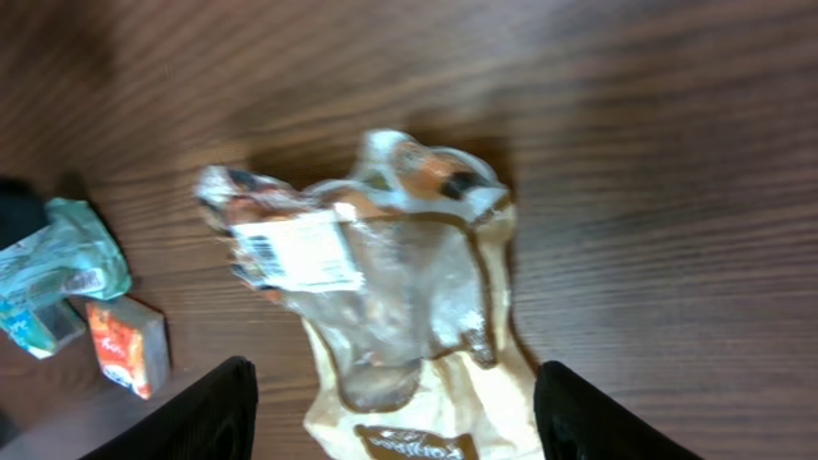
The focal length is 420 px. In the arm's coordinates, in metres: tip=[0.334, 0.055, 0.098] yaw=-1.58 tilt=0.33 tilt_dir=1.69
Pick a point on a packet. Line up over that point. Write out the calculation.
Packet: at (125, 325)
Spot straight below the gripper: (477, 221)
Offset right in the image ≈ -0.241 m
Offset up in the image ≈ -0.119 m
Image right, in the arm's axes = (cos(yaw), sin(yaw)) = (cos(-1.58), sin(-1.58)) = (-0.009, -1.000)
Image up, in the arm's axes = (-sin(yaw), cos(yaw)) = (1.000, -0.009)
Move = offset right * image right + offset up * image up = -0.241 * (-0.009, -1.000) + (-0.119) * (1.000, -0.009) = (-0.117, 0.242) m
Goal = tip + move = (0.334, 0.055) + (-0.117, 0.242) = (0.217, 0.297) m
Length of the move = sqrt((-0.117)^2 + 0.242^2) = 0.269 m
Lined up before the move (within 0.02 m)? 0.269 >= 0.02, so no
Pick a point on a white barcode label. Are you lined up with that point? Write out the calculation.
White barcode label: at (297, 247)
Spot straight below the gripper: (477, 221)
Offset right in the image ≈ -0.072 m
Offset up in the image ≈ -0.014 m
Image right, in the arm's axes = (cos(yaw), sin(yaw)) = (cos(-1.58), sin(-1.58)) = (-0.009, -1.000)
Image up, in the arm's axes = (-sin(yaw), cos(yaw)) = (1.000, -0.009)
Move = offset right * image right + offset up * image up = -0.072 * (-0.009, -1.000) + (-0.014) * (1.000, -0.009) = (-0.013, 0.072) m
Goal = tip + move = (0.334, 0.055) + (-0.013, 0.072) = (0.321, 0.127) m
Length of the move = sqrt((-0.013)^2 + 0.072^2) = 0.073 m
Lined up (within 0.02 m)? 0.073 >= 0.02, so no
